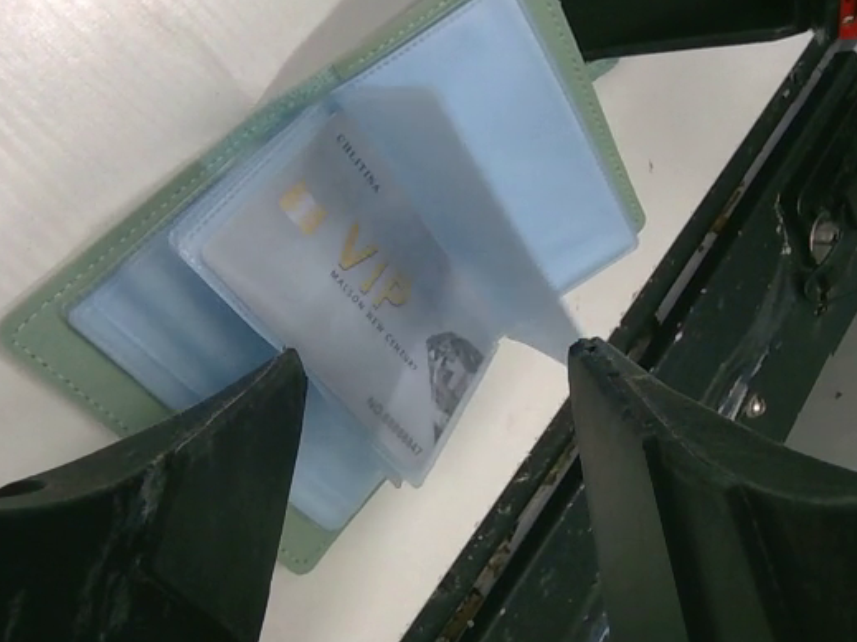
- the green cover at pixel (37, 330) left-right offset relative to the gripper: 88mm left.
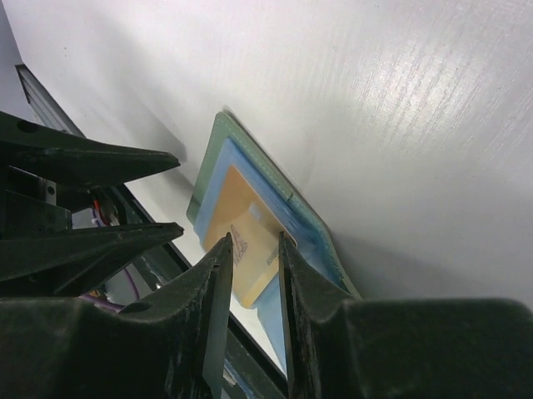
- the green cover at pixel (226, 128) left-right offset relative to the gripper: 15mm left.
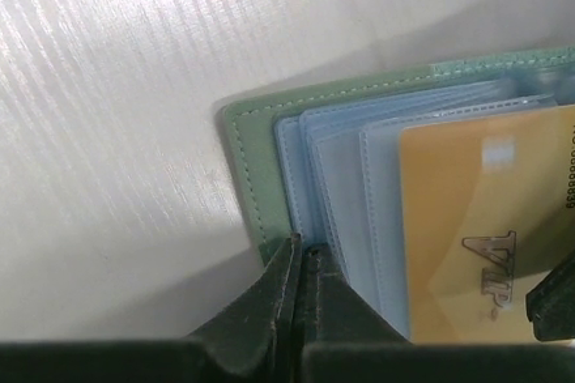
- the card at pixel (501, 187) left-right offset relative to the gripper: 50mm right.
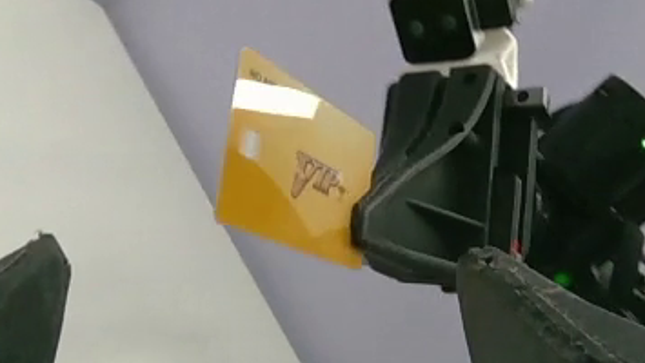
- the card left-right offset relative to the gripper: 8mm right.
